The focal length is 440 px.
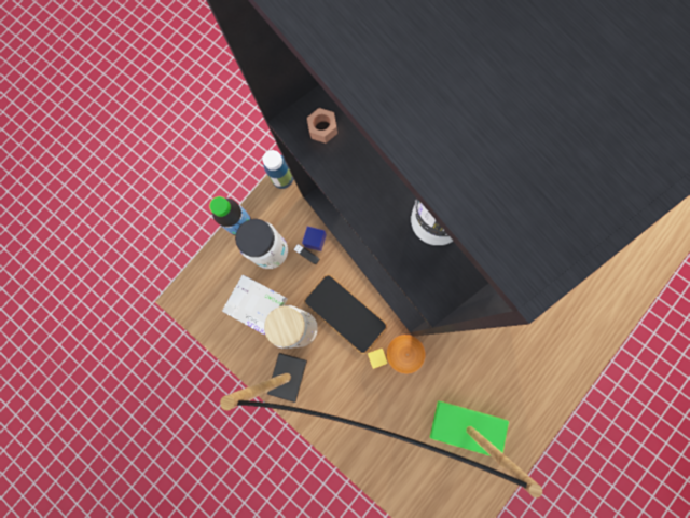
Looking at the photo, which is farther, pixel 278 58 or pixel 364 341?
pixel 364 341

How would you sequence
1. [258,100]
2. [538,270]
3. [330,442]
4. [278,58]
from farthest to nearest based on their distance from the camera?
[330,442] → [258,100] → [278,58] → [538,270]

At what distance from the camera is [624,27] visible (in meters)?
0.22

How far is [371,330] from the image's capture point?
2.506ft

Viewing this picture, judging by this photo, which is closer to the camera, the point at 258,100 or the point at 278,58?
the point at 278,58

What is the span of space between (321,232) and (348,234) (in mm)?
53

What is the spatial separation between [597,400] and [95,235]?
6.584 ft

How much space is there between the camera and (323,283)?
784mm

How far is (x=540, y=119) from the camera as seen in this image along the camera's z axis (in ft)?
0.70

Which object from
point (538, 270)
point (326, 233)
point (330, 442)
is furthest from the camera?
point (326, 233)

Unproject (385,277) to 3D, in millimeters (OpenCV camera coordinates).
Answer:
(72, 34, 779)

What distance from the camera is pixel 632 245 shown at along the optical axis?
2.529ft

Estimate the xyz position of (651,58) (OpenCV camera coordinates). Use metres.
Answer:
(0.150, -0.098, 0.214)

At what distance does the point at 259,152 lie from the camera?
5.883 ft

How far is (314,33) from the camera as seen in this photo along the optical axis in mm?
229

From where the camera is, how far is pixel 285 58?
459 millimetres

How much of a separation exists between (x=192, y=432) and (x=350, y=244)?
3.916 ft

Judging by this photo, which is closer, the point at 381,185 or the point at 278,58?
the point at 278,58

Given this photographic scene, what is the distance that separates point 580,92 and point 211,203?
59.9 centimetres

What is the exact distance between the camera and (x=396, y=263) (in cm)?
49.3

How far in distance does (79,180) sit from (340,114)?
1703mm

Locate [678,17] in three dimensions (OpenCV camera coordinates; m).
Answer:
(0.166, -0.120, 0.217)

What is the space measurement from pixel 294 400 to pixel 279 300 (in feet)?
0.57
